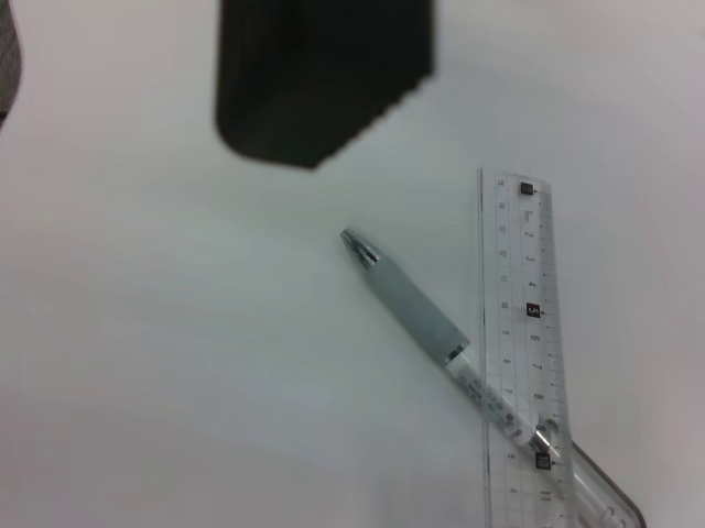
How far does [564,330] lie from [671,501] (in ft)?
0.205

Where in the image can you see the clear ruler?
(518,330)

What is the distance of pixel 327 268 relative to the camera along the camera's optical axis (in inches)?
8.73

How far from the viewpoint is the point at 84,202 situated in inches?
8.45

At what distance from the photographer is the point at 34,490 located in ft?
0.602

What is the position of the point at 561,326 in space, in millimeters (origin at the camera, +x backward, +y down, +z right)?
(-230, 21, 69)

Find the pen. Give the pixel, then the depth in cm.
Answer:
[401,298], 21.7 cm

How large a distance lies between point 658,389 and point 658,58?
142 millimetres

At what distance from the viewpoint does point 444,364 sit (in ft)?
0.705

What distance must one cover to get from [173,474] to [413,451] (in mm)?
71

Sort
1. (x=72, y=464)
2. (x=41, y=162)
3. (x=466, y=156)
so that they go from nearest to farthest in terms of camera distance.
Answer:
1. (x=72, y=464)
2. (x=41, y=162)
3. (x=466, y=156)

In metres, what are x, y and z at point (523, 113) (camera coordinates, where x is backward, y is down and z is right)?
(-0.260, -0.059, 0.064)

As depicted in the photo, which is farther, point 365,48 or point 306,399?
point 365,48

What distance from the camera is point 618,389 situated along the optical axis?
22.6 cm

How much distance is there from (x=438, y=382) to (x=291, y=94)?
0.116m

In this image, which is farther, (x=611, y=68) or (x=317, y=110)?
(x=611, y=68)

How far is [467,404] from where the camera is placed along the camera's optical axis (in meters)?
0.214

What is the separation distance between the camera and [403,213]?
0.769 feet

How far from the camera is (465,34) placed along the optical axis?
0.882 ft
